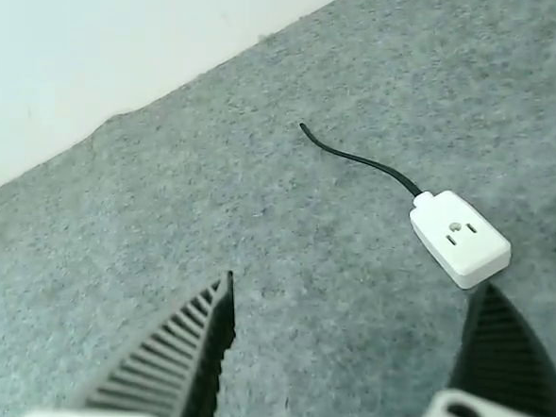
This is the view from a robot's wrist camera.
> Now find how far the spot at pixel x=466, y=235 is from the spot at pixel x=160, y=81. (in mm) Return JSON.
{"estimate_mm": 368}
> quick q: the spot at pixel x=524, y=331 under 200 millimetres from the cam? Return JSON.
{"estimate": true}
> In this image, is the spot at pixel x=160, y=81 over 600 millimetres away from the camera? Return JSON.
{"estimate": false}
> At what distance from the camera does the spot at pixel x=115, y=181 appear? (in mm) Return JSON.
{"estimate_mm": 397}
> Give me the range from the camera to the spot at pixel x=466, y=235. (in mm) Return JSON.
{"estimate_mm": 223}
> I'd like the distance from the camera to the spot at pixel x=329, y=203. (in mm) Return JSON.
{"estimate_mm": 292}
